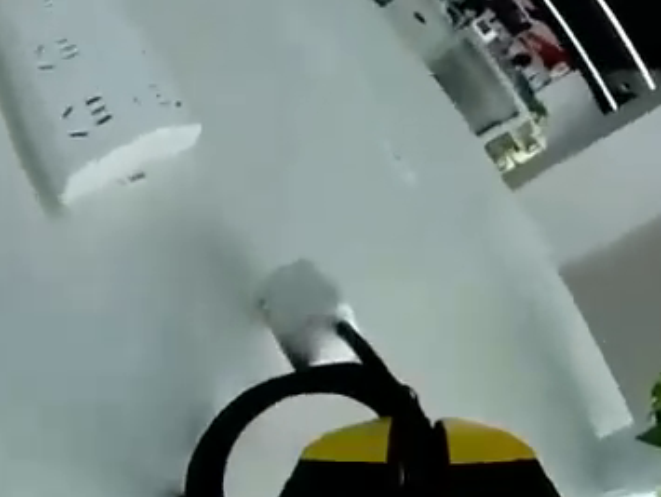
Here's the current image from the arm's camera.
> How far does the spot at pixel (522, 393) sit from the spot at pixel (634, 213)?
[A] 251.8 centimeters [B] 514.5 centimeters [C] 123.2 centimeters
A
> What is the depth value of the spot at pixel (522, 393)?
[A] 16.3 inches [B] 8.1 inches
A
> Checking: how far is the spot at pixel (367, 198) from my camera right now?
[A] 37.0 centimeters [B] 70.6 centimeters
A
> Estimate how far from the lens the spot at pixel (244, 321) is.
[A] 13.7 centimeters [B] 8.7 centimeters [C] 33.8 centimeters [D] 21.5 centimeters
D
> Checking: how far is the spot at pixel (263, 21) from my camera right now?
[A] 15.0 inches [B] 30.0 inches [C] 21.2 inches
A
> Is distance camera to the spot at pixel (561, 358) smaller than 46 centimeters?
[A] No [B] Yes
A
